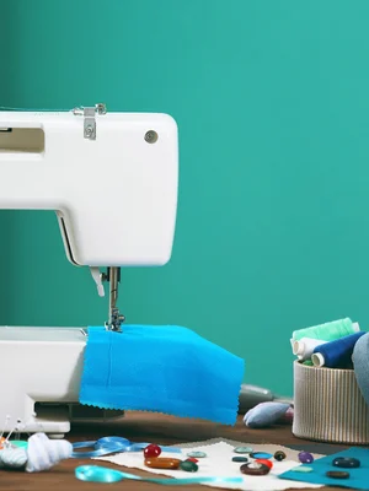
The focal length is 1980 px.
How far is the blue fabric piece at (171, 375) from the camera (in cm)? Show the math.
Edges: (82, 359), (242, 381)
Physical span ~ 14.0 cm
Apparent span = sqrt((242 - 82)**2 + (381 - 359)**2) = 162 px
Distance = focal length * physical span / apparent span = 1980 * 14.0 / 162 = 171.1 cm
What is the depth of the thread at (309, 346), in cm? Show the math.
Edges: (292, 352), (326, 342)
Physical span ~ 3.0 cm
Apparent span = sqrt((326 - 292)**2 + (352 - 342)**2) = 35 px
Distance = focal length * physical span / apparent span = 1980 * 3.0 / 35 = 169.7 cm
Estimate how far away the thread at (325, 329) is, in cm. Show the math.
Edges: (291, 340), (358, 323)
Physical span ~ 6.0 cm
Apparent span = sqrt((358 - 291)**2 + (340 - 323)**2) = 69 px
Distance = focal length * physical span / apparent span = 1980 * 6.0 / 69 = 172.2 cm
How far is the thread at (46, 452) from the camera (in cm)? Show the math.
Edges: (26, 452), (73, 452)
Physical span ~ 3.7 cm
Apparent span = 73 - 26 = 47 px
Distance = focal length * physical span / apparent span = 1980 * 3.7 / 47 = 155.9 cm
